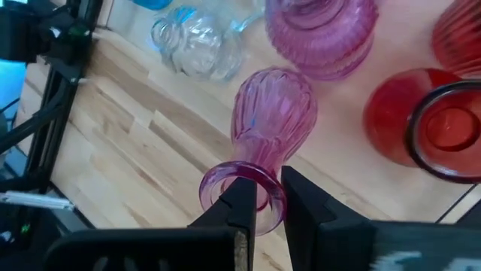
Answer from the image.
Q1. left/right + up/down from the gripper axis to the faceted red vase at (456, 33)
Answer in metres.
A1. right 0.124 m / up 0.062 m

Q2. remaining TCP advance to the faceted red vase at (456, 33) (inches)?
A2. 2.8 in

